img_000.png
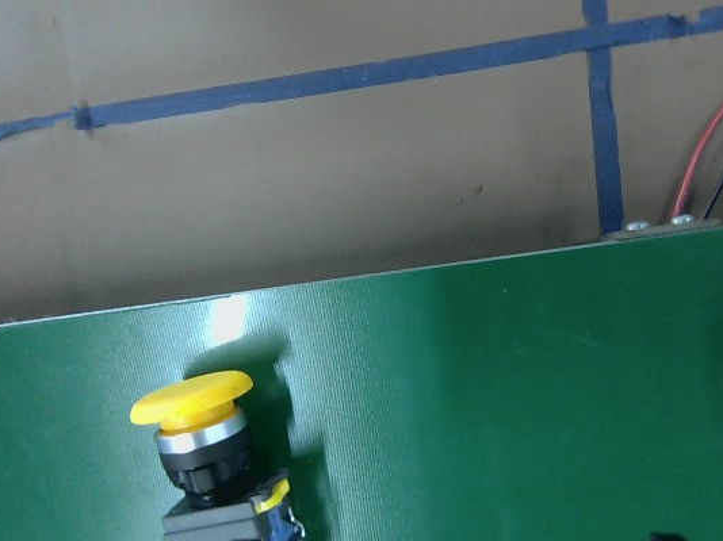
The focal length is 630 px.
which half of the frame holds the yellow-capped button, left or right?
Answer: Left.
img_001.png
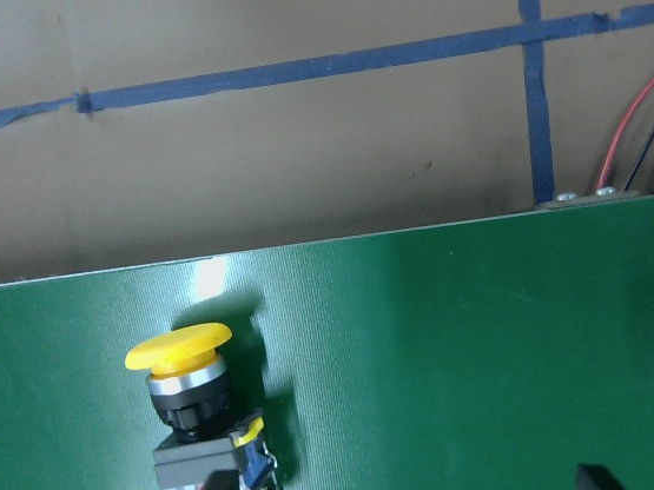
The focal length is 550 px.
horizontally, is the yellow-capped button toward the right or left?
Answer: Left.
